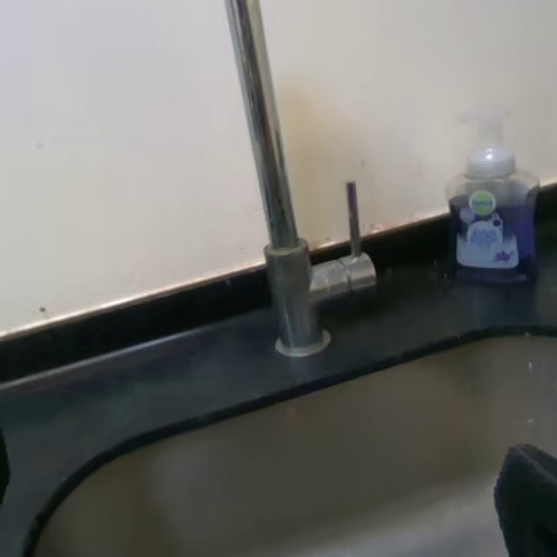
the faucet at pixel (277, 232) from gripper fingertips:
0.315 m
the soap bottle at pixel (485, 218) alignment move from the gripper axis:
right: 0.206 m / down: 0.091 m
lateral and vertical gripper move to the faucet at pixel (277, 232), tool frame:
right: 0.015 m / down: 0.079 m
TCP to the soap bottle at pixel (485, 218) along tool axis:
0.370 m
